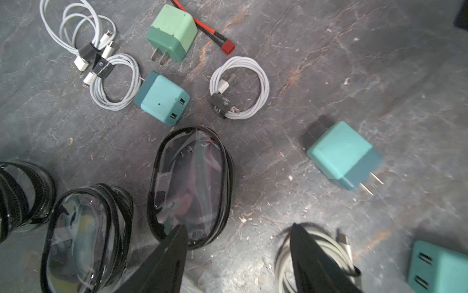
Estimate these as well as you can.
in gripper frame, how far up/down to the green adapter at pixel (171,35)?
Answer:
You'd move 10.5 cm up.
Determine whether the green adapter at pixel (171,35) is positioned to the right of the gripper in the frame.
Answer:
no
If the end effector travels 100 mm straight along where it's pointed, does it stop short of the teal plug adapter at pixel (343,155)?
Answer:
no
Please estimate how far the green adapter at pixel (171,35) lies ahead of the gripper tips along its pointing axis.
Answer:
Still 15.2 cm.
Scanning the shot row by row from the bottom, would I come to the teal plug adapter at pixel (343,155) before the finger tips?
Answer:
No.
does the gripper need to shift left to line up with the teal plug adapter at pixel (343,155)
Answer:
no
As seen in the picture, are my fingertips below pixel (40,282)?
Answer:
No.
